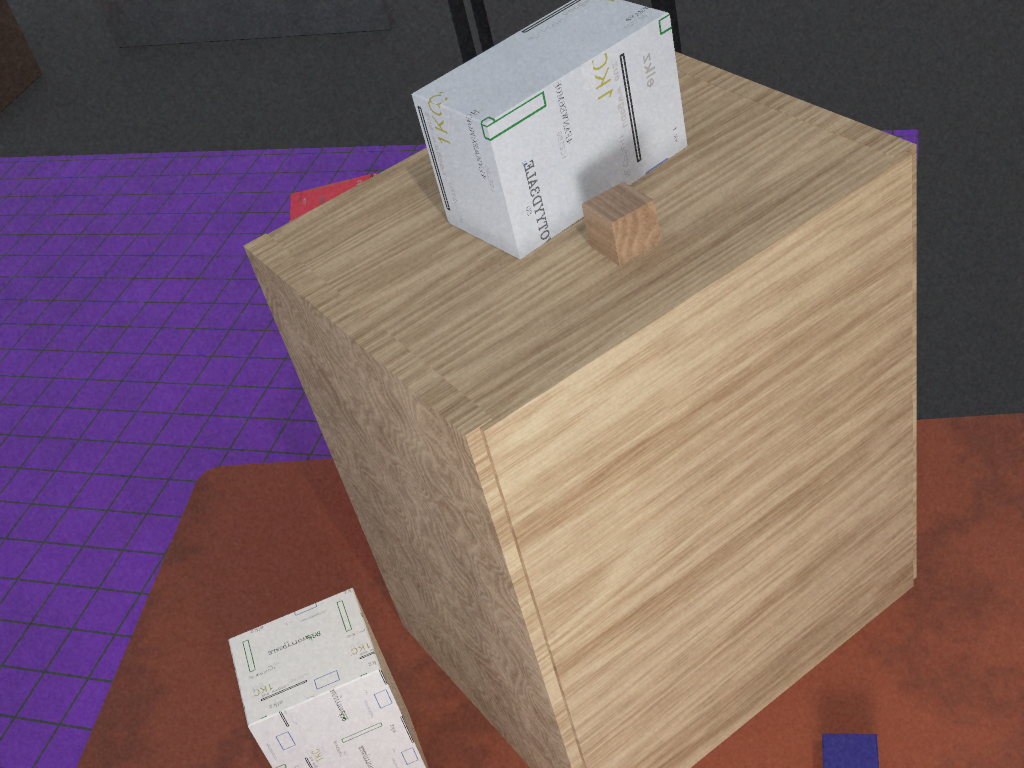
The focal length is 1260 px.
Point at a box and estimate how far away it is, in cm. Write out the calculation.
Location: (553, 120)
Opposite edges: (440, 191), (674, 55)
Span in pixels = √((674 - 440)² + (191 - 55)²) = 271 px
Real span ≈ 13.5 cm
Distance = focal length × real span / span in pixels = 1260 × 13.5 / 271 = 62.8 cm
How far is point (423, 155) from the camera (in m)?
0.713
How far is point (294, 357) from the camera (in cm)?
72.1
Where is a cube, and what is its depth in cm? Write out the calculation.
Location: (621, 223)
Opposite edges: (589, 241), (655, 205)
Span in pixels = √((655 - 589)² + (241 - 205)²) = 75 px
Real span ≈ 3.7 cm
Distance = focal length × real span / span in pixels = 1260 × 3.7 / 75 = 62.2 cm
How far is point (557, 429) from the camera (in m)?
0.554
